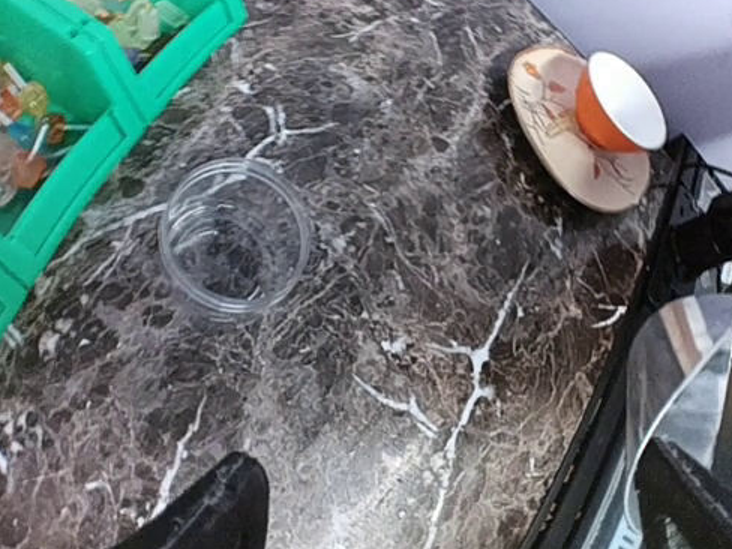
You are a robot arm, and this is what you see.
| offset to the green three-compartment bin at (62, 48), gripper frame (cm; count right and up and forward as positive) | (-21.6, 7.7, 17.7) |
